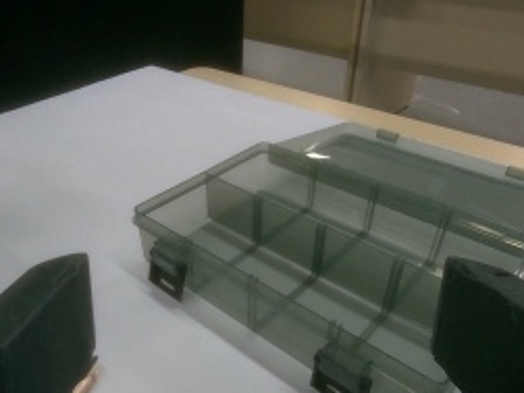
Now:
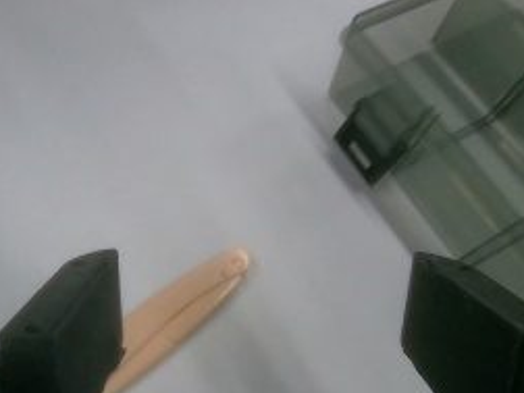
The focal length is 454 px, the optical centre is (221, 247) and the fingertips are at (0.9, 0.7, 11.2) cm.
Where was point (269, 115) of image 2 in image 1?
[107, 280]
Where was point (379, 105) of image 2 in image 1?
[160, 247]
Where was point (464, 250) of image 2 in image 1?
[254, 322]
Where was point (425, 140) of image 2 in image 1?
[206, 265]
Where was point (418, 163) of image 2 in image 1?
[212, 283]
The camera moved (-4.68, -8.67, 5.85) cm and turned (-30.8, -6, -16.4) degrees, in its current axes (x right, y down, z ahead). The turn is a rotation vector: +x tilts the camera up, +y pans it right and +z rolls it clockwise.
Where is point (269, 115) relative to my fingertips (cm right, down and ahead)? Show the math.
Match in image 1: (107, 280)
Lens distortion: small
With the camera's turn undone = (107, 280) rotated by (30.8, 6, 16.4) degrees = (178, -8)
Disparity in y = -8 - 115 = -123 px
Pixels from centre = -8 - 247 = -255 px
Depth = (focal length · move down - pixels from centre · move ahead) / disparity = (454 · (-8.67) - (-255) · 5.85) / (-123) = (-3936.18 - (-1491.75)) / (-123) = -2444.43 / (-123) = 19.9 cm
Right of the camera = (x - centre x) · depth / focal length = (269 - 221) · 19.9 / 454 = 2.1 cm
Down from the camera = (y - centre y) · depth / focal length = (115 - 247) · 19.9 / 454 = -5.8 cm
Offset = (right, down, depth) - fingertips = (2.1, -5.8, 19.9) - (0.9, 0.7, 11.2) = (1.2, -6.5, 8.7) cm
Between the fingers? no
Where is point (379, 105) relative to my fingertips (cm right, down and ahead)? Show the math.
Match in image 1: (160, 247)
Lens distortion: small
With the camera's turn undone = (160, 247) rotated by (30.8, 6, 16.4) degrees = (244, -33)
Disparity in y = -33 - 105 = -138 px
Pixels from centre = -33 - 247 = -280 px
Depth = (focal length · move down - pixels from centre · move ahead) / disparity = (454 · (-8.67) - (-280) · 5.85) / (-138) = (-3936.18 - (-1638)) / (-138) = -2298.18 / (-138) = 16.7 cm
Right of the camera = (x - centre x) · depth / focal length = (379 - 221) · 16.7 / 454 = 5.8 cm
Down from the camera = (y - centre y) · depth / focal length = (105 - 247) · 16.7 / 454 = -5.2 cm
Offset = (right, down, depth) - fingertips = (5.8, -5.2, 16.7) - (0.9, 0.7, 11.2) = (4.9, -5.9, 5.5) cm
Between the fingers? no
